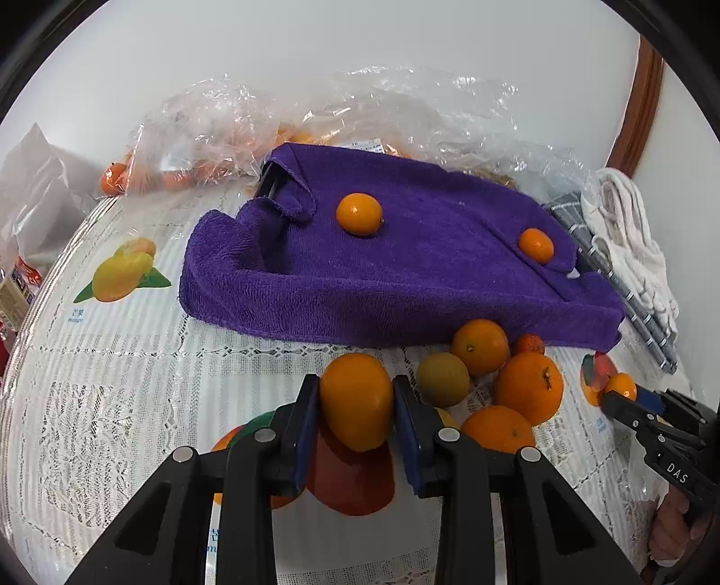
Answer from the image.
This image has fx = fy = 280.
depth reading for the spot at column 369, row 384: 10.3 centimetres
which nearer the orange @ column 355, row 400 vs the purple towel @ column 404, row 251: The orange
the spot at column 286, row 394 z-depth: 12.4 centimetres
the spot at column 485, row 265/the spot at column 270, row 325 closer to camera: The spot at column 270, row 325
